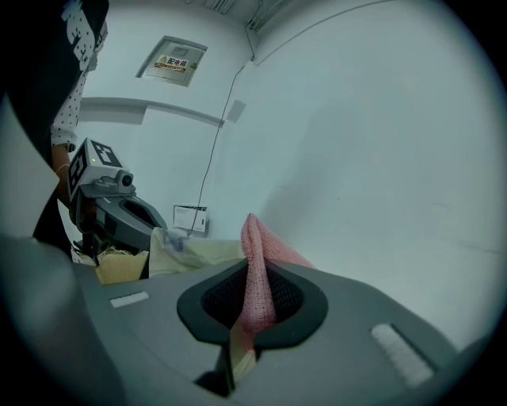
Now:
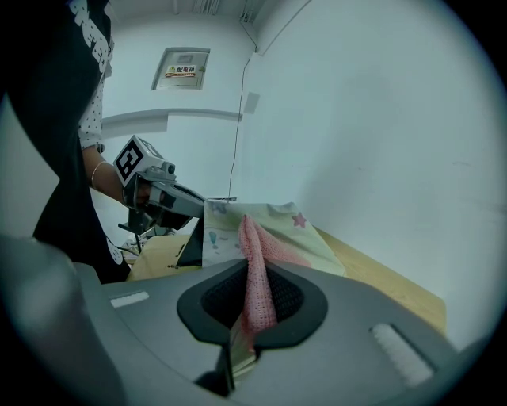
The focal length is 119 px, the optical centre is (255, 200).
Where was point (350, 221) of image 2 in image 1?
[322, 248]
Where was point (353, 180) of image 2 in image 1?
[329, 209]
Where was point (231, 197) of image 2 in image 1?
[201, 206]
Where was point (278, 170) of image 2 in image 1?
[253, 185]
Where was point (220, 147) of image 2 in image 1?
[196, 152]
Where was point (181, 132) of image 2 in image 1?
[156, 128]
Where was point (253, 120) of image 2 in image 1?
[235, 129]
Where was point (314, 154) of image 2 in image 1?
[292, 176]
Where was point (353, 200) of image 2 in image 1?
[327, 228]
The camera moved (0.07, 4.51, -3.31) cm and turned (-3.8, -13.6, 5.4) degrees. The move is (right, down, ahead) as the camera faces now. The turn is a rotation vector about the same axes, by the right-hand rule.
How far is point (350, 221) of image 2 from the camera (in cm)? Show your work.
In image 1: (322, 248)
Lens distortion: too large to triangulate
Depth by eye: about 33.0 cm
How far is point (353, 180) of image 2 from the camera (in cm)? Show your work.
In image 1: (329, 209)
Lens distortion: too large to triangulate
Depth by eye: about 31.4 cm
